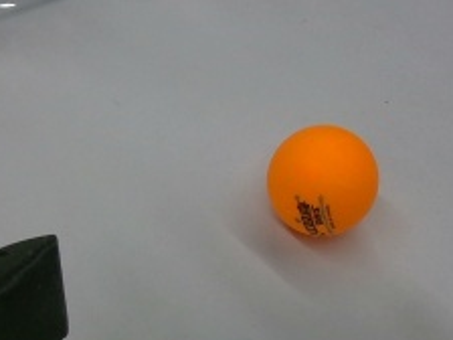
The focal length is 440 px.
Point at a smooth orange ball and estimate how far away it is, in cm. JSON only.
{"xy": [322, 173], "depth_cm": 14.4}
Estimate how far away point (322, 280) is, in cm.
16.3
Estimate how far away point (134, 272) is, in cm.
16.0
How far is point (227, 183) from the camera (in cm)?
18.6
